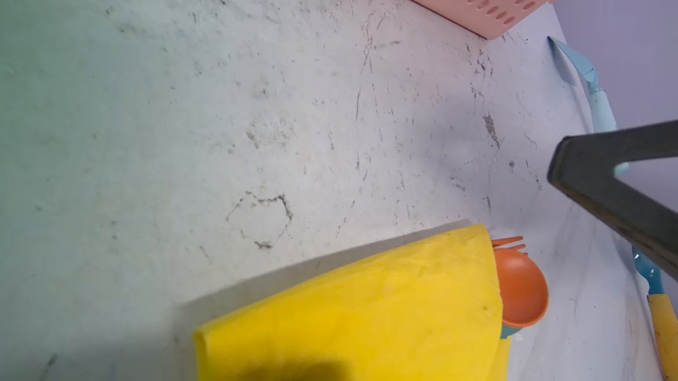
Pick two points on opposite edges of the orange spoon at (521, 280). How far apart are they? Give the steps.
True size ≈ 4.1 cm
Opposite edges: (518, 251), (528, 326)
Apparent size = √((528 - 518)² + (326 - 251)²) = 76 px
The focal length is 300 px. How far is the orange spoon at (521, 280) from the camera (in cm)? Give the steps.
Distance = focal length × true size / apparent size = 300 × 4.1 / 76 = 16.2 cm
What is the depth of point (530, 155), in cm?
27.2
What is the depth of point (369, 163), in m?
0.151
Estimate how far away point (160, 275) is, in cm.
8.9
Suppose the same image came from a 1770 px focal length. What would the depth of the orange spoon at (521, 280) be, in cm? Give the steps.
Distance = focal length × true size / apparent size = 1770 × 4.1 / 76 = 95.5 cm
